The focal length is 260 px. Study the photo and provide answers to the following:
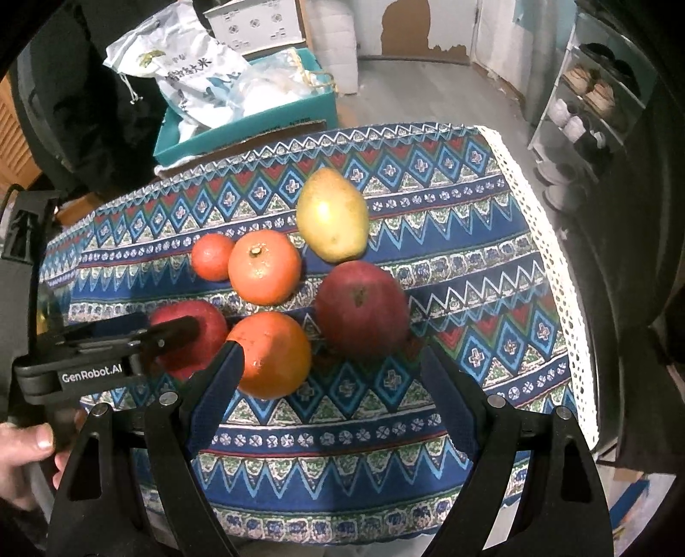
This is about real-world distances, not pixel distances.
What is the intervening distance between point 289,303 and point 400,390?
4.78 inches

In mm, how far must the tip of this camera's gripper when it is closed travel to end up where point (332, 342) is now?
52

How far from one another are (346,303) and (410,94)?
3.863 ft

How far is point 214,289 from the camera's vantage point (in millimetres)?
247

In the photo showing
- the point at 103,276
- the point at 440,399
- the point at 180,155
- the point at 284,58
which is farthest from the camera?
the point at 180,155

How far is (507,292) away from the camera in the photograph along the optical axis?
0.197 meters

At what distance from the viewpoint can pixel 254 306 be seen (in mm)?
236

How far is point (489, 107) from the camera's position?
878 mm

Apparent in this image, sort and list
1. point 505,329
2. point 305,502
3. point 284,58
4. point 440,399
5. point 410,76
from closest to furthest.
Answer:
point 440,399
point 305,502
point 505,329
point 284,58
point 410,76

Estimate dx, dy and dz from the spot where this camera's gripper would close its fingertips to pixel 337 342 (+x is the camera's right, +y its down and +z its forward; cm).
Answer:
(0.3, 0.7, 4.7)

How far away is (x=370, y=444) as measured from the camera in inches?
6.78

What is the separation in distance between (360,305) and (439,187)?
17.2 cm

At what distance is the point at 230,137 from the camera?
392 mm

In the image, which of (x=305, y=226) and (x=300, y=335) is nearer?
(x=300, y=335)

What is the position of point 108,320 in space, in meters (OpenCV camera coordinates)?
(-0.190, 0.037, 0.163)

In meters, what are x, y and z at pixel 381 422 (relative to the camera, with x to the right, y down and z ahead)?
(0.039, 0.113, 0.181)

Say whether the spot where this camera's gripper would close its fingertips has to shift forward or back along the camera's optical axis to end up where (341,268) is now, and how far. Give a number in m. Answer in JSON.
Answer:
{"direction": "forward", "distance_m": 0.058}

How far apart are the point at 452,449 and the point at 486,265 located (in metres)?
0.162

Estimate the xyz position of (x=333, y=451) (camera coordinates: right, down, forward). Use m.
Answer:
(0.002, 0.134, 0.172)

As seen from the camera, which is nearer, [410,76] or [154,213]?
[154,213]

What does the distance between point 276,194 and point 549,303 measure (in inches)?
11.77

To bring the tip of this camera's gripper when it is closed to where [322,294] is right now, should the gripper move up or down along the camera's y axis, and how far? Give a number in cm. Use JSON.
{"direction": "up", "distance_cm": 2.5}

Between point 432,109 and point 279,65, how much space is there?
2.649 feet

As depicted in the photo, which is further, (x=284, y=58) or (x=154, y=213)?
(x=284, y=58)

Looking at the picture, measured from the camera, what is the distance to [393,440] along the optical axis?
0.562 ft

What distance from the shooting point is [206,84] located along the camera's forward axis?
360mm

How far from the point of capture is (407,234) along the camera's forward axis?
0.802 feet
